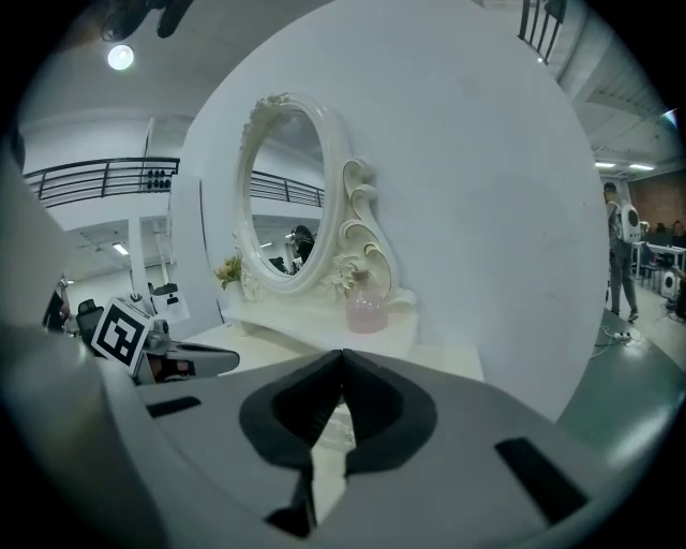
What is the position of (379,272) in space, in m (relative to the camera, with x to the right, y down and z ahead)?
(0.074, 0.000, 0.313)

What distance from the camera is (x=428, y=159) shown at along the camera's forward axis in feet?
0.830

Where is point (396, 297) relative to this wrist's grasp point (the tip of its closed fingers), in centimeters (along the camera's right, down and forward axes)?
(11.3, -0.4, 20.3)

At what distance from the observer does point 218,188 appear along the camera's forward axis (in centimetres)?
78.5

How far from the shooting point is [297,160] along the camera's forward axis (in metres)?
0.417

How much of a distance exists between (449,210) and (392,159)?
0.156 metres

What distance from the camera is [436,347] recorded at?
0.986ft

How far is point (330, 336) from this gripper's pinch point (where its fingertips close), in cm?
18.5

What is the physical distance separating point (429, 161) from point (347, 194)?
176mm

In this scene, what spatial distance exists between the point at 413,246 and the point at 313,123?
1.250ft

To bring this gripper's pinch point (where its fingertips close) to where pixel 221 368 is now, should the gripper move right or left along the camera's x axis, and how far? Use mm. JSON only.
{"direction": "left", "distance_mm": 155}

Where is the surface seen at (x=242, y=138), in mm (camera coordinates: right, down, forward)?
(-385, -518, 457)

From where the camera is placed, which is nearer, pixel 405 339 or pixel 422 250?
pixel 405 339

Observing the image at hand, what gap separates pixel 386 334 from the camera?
25.1cm

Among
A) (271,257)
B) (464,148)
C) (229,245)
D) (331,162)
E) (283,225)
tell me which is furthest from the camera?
(229,245)

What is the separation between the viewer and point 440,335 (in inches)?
11.86

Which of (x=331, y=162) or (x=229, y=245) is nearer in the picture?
(x=331, y=162)

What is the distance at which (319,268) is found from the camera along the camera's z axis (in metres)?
0.388

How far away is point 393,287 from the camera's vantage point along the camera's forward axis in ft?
1.007

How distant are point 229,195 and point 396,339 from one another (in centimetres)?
96.1

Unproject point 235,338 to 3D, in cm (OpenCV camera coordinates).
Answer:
(-40.2, 24.5, 51.8)

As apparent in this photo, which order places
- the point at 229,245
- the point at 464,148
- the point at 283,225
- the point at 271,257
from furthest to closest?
1. the point at 229,245
2. the point at 271,257
3. the point at 283,225
4. the point at 464,148

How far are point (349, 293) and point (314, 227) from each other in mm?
201

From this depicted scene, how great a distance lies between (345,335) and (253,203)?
0.616 m

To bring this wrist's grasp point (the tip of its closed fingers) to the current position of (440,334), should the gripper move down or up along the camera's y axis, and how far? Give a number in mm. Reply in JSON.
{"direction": "down", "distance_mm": 77}

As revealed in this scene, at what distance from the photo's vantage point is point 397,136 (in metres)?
0.270

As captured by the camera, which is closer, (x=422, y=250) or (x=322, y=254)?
(x=422, y=250)
